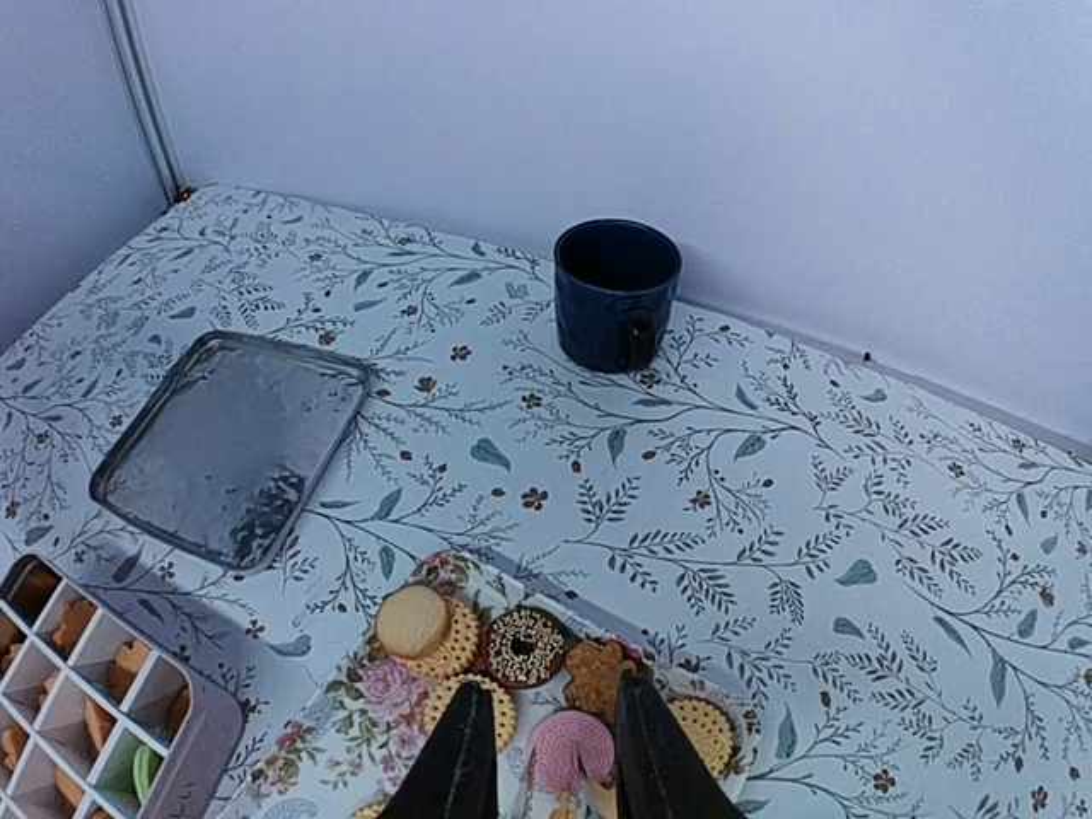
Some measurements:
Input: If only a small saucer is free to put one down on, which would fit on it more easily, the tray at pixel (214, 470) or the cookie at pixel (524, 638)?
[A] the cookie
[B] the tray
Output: A
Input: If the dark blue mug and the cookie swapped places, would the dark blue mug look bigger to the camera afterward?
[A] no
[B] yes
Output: B
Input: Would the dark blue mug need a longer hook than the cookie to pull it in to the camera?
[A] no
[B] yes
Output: B
